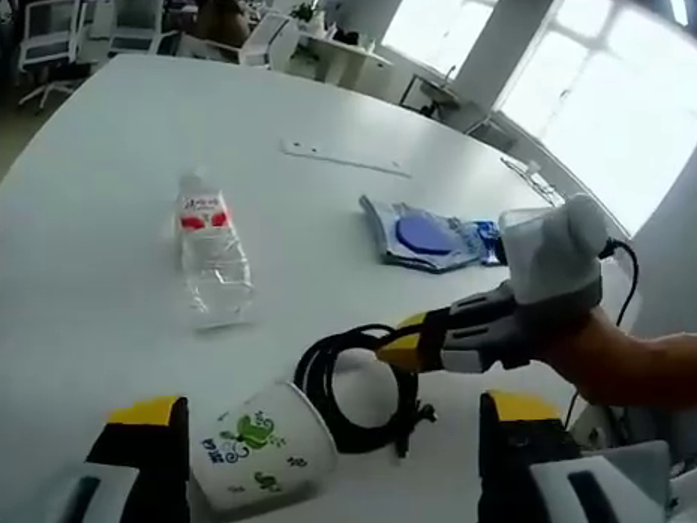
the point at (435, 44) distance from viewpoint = 3.13 m
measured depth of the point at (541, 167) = 2.22 m
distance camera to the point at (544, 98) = 2.13 m
